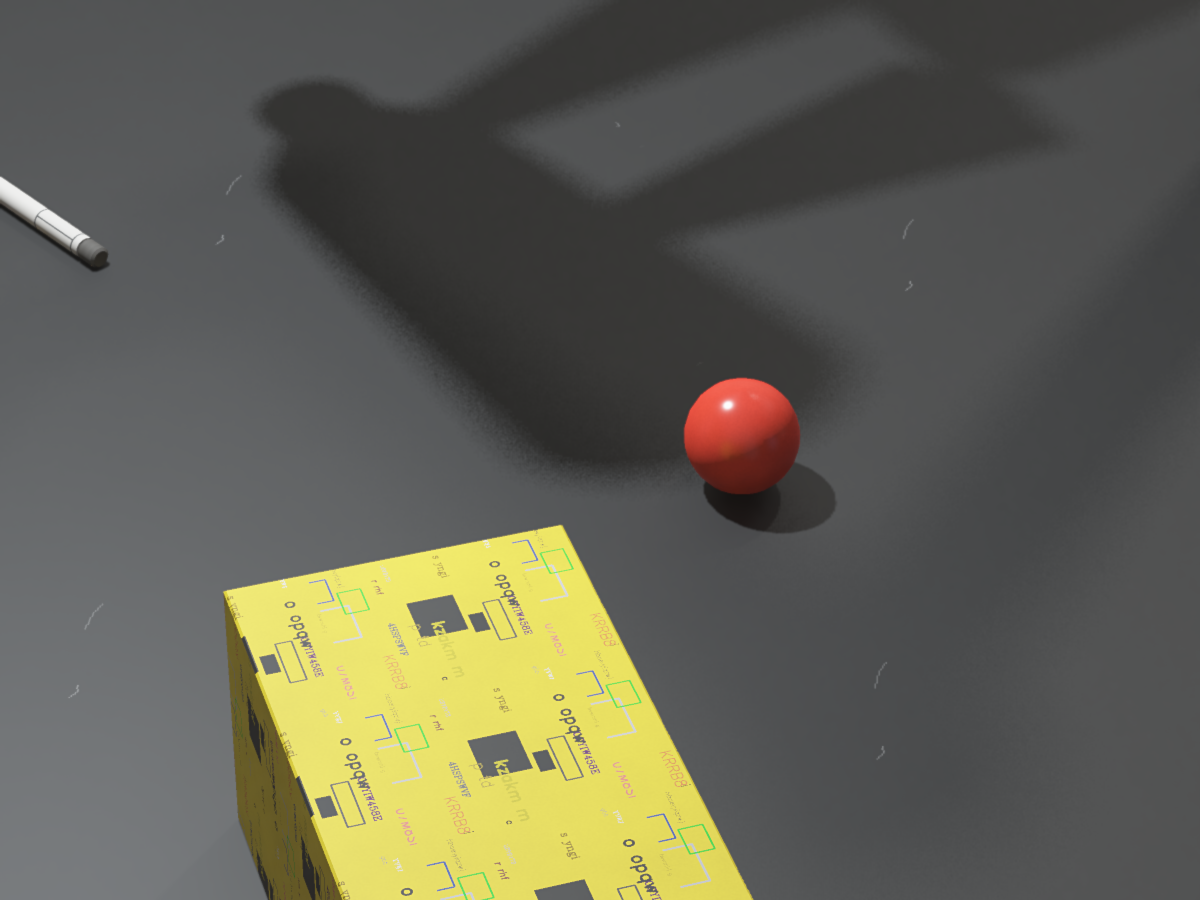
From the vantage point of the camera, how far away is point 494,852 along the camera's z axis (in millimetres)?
1083

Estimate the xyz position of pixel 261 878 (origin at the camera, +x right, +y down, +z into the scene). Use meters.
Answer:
(-0.110, 0.140, 1.211)

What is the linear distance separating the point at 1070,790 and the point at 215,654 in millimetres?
301

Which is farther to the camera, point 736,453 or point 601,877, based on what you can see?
point 736,453

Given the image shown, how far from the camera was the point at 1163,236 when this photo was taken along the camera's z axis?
4.978 ft

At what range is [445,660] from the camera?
1.15 meters

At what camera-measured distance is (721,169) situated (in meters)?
1.55

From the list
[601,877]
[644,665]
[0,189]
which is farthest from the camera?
[0,189]

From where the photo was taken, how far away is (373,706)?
3.718 feet

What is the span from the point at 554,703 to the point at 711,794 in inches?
5.15

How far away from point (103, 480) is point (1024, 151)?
43.1cm

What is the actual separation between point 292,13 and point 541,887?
67.1 cm

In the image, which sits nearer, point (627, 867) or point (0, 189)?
point (627, 867)

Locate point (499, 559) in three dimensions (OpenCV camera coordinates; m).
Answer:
(-0.032, 0.035, 1.190)

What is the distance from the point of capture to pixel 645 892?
3.513 ft

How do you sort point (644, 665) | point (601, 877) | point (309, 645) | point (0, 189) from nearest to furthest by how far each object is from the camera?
point (601, 877) → point (309, 645) → point (644, 665) → point (0, 189)

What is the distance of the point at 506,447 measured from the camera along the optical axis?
1400 millimetres

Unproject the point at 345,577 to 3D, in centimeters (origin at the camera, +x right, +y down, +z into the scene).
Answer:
(-8.1, 4.1, 118.2)

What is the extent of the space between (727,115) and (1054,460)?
26.6 cm

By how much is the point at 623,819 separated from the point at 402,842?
66 millimetres

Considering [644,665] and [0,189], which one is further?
[0,189]

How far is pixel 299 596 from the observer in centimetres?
117.4

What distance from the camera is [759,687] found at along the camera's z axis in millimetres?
1293
